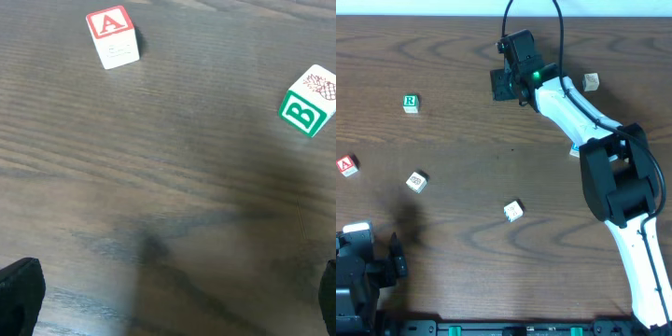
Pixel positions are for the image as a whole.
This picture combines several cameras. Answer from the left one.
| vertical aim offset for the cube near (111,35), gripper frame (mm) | up: 63 |
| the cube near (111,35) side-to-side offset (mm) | left: 49 |
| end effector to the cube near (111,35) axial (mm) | 171 |
